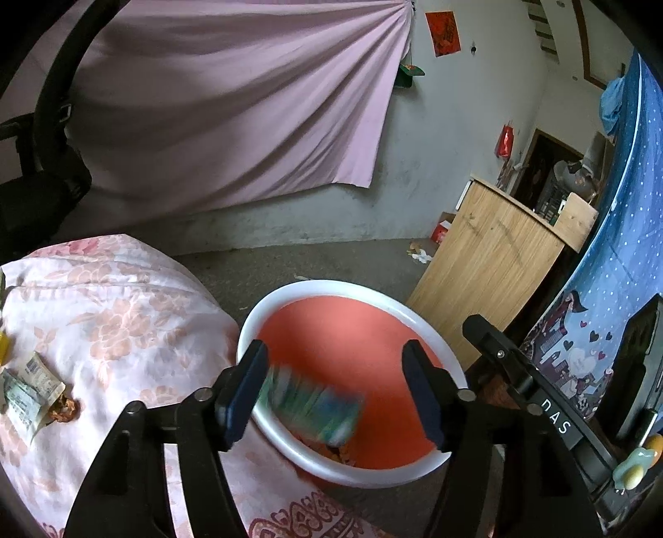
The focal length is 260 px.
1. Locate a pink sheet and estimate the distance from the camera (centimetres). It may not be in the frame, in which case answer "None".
(232, 108), 70.5 centimeters
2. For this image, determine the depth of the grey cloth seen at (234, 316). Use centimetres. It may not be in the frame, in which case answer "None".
None
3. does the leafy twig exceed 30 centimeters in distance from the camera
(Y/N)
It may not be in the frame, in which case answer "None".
None
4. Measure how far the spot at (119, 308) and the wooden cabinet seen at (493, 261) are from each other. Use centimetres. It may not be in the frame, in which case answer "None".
93.4 centimeters
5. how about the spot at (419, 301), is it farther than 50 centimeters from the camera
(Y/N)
Y
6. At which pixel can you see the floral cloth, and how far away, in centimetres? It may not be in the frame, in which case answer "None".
(124, 315), 16.1 centimeters
